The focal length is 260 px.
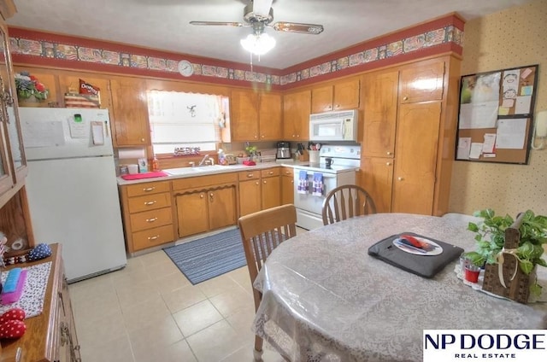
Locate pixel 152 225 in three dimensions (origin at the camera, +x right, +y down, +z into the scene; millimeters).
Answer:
(-1416, 525, 3041)

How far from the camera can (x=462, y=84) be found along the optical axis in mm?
2604

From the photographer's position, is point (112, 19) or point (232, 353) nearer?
point (232, 353)

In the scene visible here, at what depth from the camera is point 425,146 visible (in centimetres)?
270

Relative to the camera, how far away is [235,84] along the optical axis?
155 inches

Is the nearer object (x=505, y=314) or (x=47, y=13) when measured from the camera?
(x=505, y=314)

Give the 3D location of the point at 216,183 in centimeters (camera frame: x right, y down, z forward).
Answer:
(-76, 3, 348)

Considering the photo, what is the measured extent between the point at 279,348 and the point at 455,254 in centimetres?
89

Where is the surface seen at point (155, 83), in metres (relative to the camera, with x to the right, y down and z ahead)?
(-1.50, -1.24, 3.29)

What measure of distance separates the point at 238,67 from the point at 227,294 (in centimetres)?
321

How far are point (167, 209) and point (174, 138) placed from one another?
1126 mm

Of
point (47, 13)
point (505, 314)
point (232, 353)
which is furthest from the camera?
point (47, 13)

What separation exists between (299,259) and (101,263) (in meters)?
2.28

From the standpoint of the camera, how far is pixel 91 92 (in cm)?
260

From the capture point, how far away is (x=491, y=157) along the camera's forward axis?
2498mm

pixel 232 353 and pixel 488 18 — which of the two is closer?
pixel 232 353

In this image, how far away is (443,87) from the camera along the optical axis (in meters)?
2.53

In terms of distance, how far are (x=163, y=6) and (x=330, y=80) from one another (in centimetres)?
225

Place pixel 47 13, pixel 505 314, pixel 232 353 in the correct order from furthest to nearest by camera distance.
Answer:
pixel 47 13 > pixel 232 353 > pixel 505 314

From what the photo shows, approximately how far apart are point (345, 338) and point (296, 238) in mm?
730

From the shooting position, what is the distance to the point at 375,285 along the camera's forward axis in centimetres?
100

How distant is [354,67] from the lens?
10.9 ft

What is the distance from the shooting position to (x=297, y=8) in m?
2.25
